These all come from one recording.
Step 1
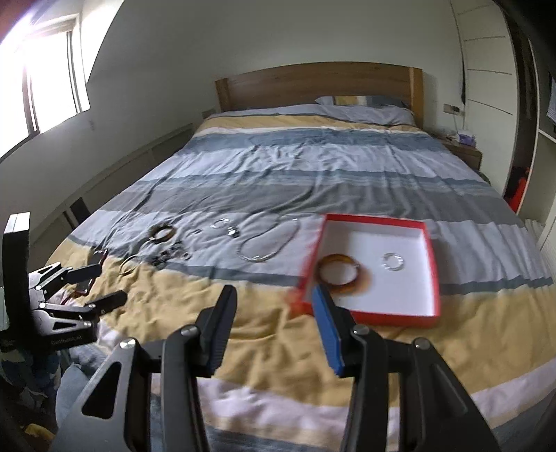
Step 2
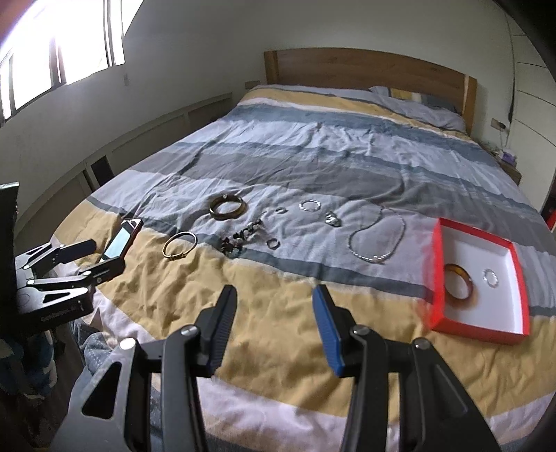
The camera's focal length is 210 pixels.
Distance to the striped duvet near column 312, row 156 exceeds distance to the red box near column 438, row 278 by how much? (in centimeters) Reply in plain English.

Just about 33.9 centimetres.

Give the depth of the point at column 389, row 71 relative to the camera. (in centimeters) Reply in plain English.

111.5 centimetres or so.

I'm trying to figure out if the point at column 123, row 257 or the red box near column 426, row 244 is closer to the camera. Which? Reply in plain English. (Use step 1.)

That would be the red box near column 426, row 244.

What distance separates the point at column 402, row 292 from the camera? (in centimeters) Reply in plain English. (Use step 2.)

Roughly 25.3 centimetres from the viewpoint.

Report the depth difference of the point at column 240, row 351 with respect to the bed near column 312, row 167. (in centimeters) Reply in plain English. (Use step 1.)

I'd say -44.6 centimetres.

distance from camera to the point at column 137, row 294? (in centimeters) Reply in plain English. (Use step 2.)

29.0 centimetres or so.

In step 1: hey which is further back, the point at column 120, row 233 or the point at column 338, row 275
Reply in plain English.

Probably the point at column 120, row 233.

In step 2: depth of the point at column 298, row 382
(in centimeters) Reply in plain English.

Maybe 18.6 centimetres.

